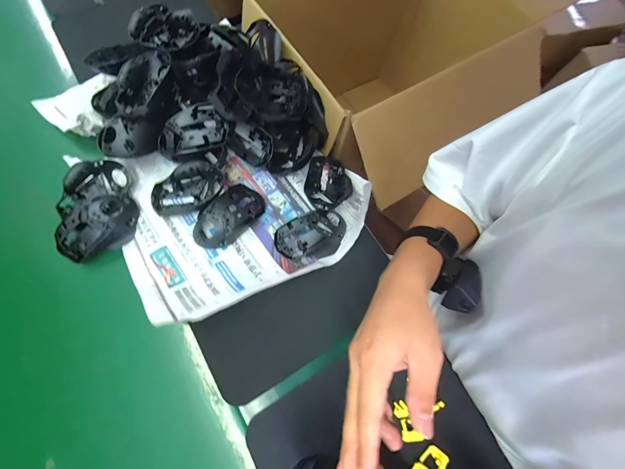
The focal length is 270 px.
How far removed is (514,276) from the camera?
24.3cm

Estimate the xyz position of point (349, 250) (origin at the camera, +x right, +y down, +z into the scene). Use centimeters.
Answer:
(5.9, 2.5, 42.9)

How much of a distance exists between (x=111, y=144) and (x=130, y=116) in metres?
0.05

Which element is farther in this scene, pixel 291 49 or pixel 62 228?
pixel 291 49

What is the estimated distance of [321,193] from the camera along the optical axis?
1.495 feet

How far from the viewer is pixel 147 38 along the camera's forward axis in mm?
447

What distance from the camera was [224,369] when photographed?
35.8 centimetres

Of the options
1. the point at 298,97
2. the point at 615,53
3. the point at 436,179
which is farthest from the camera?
the point at 615,53

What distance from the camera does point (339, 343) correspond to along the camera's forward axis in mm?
402

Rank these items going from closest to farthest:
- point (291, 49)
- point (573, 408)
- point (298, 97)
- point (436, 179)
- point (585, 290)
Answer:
point (585, 290) → point (573, 408) → point (436, 179) → point (298, 97) → point (291, 49)

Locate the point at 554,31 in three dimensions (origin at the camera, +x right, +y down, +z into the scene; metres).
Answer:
(1.220, -1.021, 1.378)

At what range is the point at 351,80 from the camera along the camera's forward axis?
142.6cm

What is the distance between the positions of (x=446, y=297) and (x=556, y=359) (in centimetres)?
10.1

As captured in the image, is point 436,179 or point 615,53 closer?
point 436,179

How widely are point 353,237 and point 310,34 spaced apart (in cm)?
125.0

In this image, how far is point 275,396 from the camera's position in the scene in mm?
357

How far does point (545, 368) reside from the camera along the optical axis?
0.23m

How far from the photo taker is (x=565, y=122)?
208 mm

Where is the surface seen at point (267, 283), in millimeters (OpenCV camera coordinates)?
(-64, 69, 387)

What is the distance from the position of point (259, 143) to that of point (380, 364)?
0.34 metres

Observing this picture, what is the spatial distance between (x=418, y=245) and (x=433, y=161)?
131 millimetres

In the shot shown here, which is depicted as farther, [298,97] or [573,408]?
[298,97]

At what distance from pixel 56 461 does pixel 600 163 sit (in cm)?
60.9
